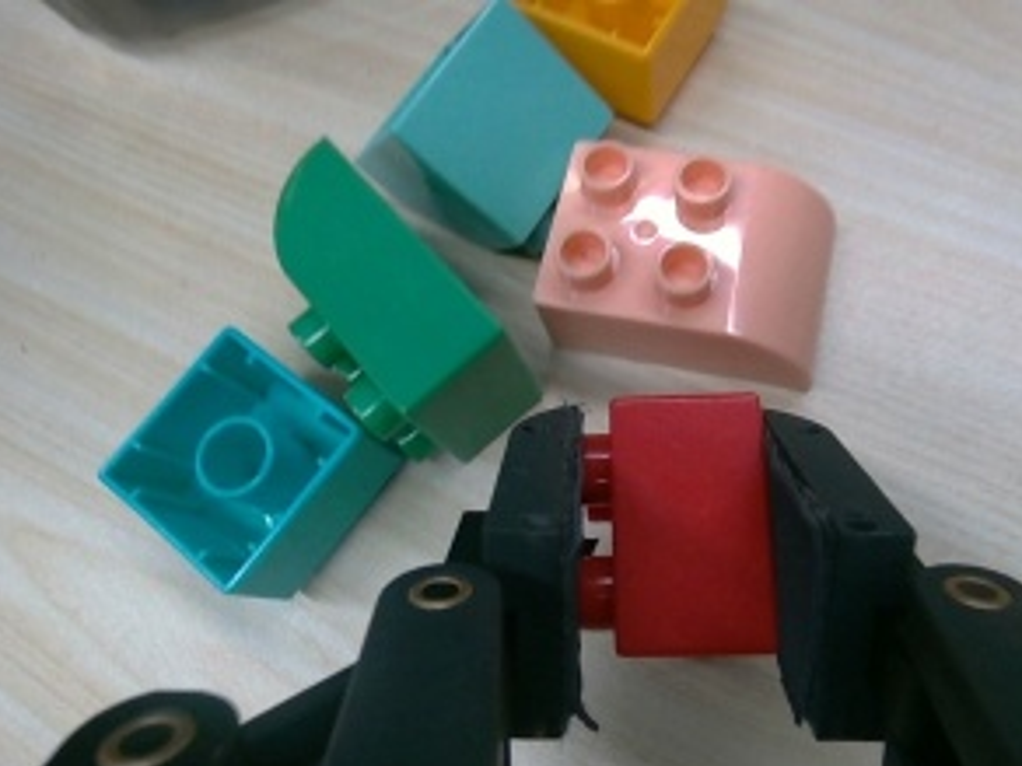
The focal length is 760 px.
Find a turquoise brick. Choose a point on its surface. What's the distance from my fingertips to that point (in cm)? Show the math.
Where the fingertips would meet: at (660, 477), depth ≈ 11.2 cm
Turquoise brick: at (250, 466), depth ≈ 12.6 cm
Forward = object depth − fingertip depth = 12.6 − 11.2 = 1.4 cm
Right of the fingertips ≈ -6.7 cm
Down from the fingertips ≈ -0.1 cm
Straight-line distance = √(forward² + right² + down²) = √(1.4² + (-6.7)² + (-0.1)²) = 6.8 cm
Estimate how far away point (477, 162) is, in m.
0.129
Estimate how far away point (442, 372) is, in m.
0.110
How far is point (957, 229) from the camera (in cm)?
14.0
